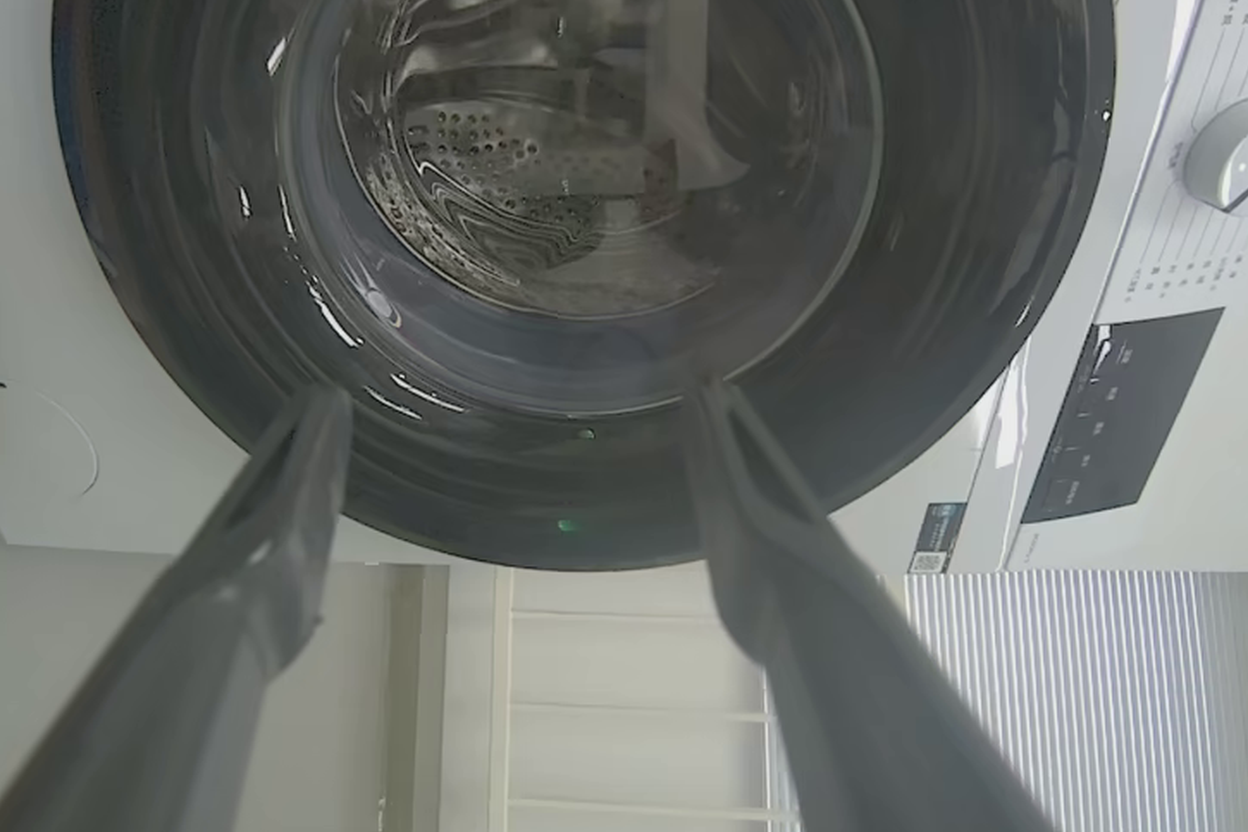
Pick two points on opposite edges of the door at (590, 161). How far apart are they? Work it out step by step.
Physical size ≈ 49.1 cm
Edge pixels: (66, 161), (1102, 161)
Size in pixels = 1102 - 66 = 1036 px
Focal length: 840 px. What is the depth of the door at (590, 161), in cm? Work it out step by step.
Depth = focal length * physical size / size in pixels = 840 * 49.1 / 1036 = 39.8 cm
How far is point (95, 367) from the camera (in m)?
0.541
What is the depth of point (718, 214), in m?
0.480
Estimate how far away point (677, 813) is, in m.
1.904
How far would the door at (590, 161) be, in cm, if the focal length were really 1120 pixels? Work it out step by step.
Depth = focal length * physical size / size in pixels = 1120 * 49.1 / 1036 = 53.1 cm
